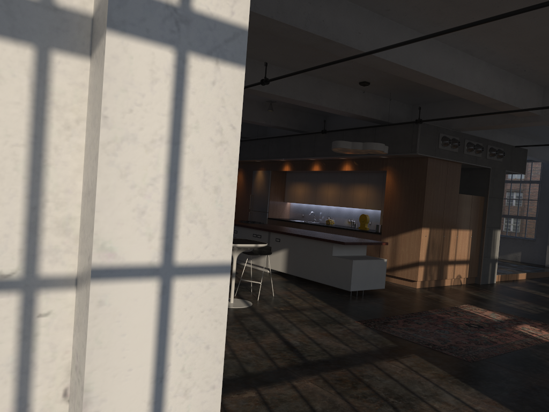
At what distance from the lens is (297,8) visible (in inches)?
199

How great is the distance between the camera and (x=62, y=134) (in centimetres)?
125

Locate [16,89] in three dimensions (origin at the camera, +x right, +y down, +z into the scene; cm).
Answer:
(-69, -31, 118)

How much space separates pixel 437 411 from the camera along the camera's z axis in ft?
12.7

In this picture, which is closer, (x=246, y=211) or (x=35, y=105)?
(x=35, y=105)

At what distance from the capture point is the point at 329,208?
1315 cm

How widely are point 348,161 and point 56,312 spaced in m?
10.6

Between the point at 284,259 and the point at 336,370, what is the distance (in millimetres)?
5318

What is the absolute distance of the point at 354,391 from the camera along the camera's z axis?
416 cm

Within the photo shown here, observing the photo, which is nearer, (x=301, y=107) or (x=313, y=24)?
(x=313, y=24)

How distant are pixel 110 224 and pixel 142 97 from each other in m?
0.34

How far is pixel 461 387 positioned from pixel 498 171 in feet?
25.9

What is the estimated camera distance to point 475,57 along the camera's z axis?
281 inches

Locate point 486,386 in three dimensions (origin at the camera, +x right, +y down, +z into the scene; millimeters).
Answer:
(1823, 1619, 4521)

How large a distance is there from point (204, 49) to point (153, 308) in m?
0.74

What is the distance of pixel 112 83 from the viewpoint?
119cm

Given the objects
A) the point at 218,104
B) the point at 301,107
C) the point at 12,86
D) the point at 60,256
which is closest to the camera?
the point at 12,86

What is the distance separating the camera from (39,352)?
1.26 meters

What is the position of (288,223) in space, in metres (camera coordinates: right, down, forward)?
(-0.18, 0.21, 13.32)

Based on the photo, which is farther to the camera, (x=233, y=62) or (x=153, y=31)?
(x=233, y=62)

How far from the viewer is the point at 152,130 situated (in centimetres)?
126

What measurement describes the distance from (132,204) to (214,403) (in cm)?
65

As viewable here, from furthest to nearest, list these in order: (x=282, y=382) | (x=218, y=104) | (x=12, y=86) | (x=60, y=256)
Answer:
1. (x=282, y=382)
2. (x=218, y=104)
3. (x=60, y=256)
4. (x=12, y=86)
